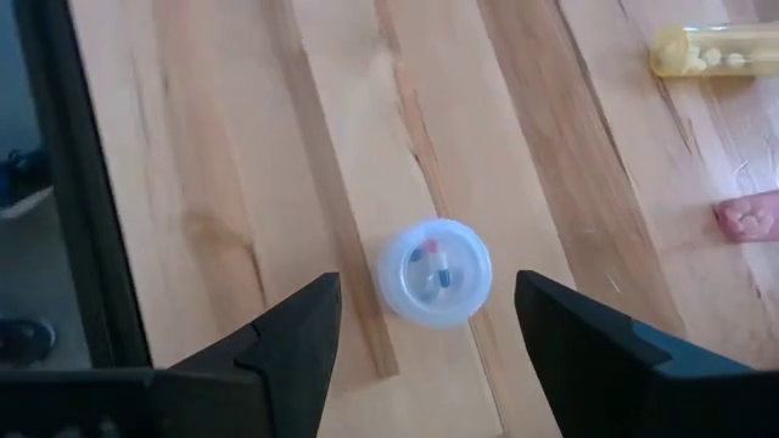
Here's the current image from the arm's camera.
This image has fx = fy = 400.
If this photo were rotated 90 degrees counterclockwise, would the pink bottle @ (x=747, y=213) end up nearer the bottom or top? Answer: top
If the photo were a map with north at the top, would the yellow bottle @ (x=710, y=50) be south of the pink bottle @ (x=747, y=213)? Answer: no
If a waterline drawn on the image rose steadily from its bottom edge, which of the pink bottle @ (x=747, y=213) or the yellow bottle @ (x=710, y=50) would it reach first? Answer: the pink bottle
